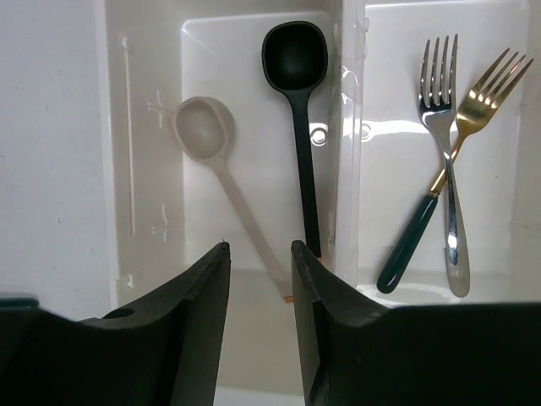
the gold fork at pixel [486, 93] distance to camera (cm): 23.8
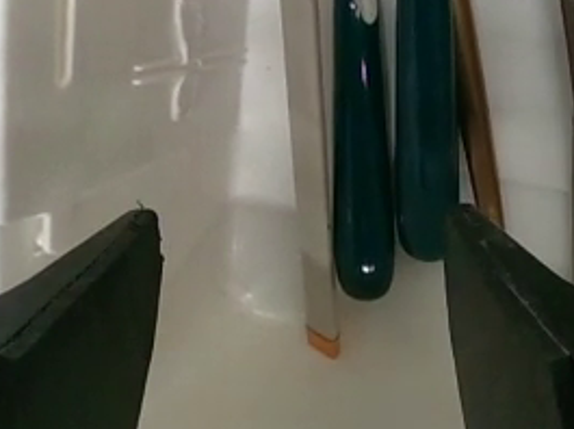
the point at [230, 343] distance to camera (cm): 24.6
